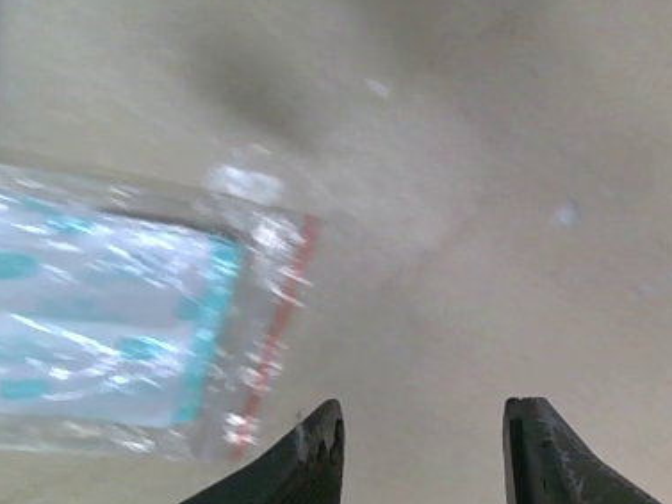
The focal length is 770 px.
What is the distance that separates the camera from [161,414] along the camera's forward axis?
0.755ft

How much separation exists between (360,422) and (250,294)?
0.198 feet

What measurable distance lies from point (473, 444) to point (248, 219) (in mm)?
114

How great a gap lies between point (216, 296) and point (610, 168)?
109mm

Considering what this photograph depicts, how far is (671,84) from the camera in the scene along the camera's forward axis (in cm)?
18.4

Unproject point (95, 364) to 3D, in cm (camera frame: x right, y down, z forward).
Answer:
(-6.2, 3.0, 21.7)

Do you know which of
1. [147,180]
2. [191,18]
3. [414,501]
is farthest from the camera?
[414,501]

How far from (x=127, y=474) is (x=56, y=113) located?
11.7 centimetres

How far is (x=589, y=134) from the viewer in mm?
190

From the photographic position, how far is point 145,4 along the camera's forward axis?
0.545 feet

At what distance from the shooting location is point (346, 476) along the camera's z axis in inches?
10.04

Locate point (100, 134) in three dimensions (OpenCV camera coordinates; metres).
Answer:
(-0.050, -0.026, 0.181)

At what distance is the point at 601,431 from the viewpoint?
0.26m

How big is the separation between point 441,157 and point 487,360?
0.07 metres

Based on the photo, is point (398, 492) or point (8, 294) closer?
point (8, 294)

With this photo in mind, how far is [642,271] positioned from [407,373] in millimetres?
77

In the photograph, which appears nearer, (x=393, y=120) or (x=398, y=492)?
(x=393, y=120)

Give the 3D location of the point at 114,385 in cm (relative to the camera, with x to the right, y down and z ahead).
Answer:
(-5.9, 3.7, 22.2)

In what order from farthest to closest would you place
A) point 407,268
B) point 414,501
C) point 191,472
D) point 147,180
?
point 414,501 > point 191,472 > point 407,268 > point 147,180

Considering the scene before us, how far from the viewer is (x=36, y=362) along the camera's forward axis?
0.21 meters

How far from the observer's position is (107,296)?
0.675 feet

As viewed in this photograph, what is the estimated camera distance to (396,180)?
19.4 centimetres
